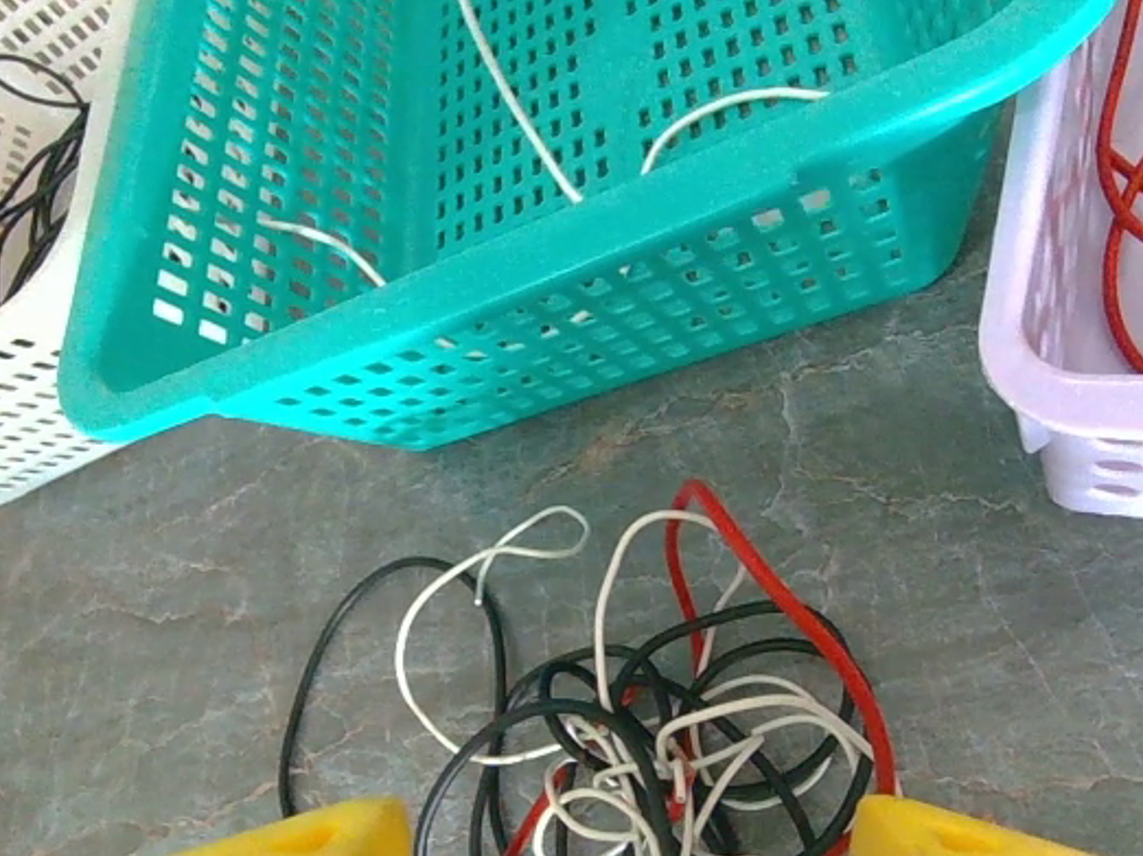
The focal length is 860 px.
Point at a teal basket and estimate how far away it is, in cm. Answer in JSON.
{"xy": [576, 283], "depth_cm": 16.3}
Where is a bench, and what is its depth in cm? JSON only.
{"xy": [182, 633], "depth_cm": 33.2}
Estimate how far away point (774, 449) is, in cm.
24.6
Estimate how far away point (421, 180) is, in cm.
35.4
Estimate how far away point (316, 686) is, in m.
0.293
